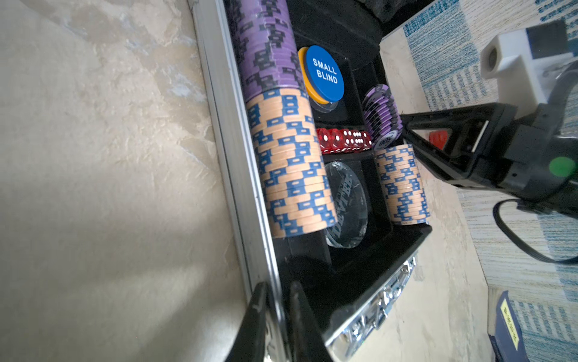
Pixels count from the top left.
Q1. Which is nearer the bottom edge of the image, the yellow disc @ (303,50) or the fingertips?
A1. the fingertips

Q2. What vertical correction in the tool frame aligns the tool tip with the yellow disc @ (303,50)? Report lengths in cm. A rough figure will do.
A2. up: 10 cm

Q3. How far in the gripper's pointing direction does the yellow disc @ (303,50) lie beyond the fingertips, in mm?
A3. 128 mm

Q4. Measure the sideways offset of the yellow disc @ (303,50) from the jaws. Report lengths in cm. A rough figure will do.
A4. right: 2 cm

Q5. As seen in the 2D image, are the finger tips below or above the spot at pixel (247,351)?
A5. above

